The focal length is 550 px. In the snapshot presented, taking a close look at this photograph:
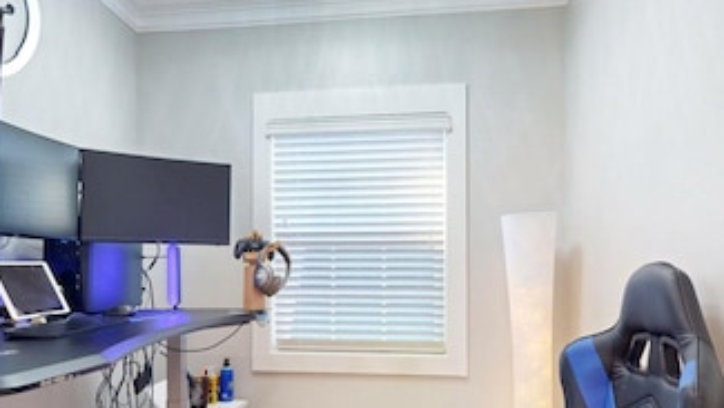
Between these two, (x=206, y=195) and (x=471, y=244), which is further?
(x=471, y=244)

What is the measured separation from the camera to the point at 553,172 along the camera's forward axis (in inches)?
108

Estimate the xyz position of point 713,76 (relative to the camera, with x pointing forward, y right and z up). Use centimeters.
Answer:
(152, 88, 31)

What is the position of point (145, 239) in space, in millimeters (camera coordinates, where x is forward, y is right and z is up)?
(1999, -827, -141)

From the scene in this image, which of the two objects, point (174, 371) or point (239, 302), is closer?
point (174, 371)

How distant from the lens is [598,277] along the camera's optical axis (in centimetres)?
224

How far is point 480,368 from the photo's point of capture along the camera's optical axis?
2635mm

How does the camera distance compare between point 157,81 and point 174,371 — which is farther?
point 157,81

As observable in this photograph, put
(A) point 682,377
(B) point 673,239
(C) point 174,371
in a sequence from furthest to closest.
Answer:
(C) point 174,371 → (B) point 673,239 → (A) point 682,377

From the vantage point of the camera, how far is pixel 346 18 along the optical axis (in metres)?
2.86

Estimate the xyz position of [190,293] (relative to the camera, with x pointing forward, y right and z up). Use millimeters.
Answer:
(2795, -922, -481)

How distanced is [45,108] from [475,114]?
6.32 ft

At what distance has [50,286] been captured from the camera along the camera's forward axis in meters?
1.59

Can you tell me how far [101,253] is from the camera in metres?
1.93

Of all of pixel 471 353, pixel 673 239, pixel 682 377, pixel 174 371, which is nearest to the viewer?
pixel 682 377

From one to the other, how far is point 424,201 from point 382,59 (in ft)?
2.44

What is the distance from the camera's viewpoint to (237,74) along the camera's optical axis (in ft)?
9.48

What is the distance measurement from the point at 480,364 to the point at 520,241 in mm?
644

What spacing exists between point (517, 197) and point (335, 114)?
0.98 m

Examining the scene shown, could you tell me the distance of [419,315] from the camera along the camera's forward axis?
2.73m

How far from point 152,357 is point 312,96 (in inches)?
61.1

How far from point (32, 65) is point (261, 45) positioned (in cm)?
116

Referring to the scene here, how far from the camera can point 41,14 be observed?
6.95 ft
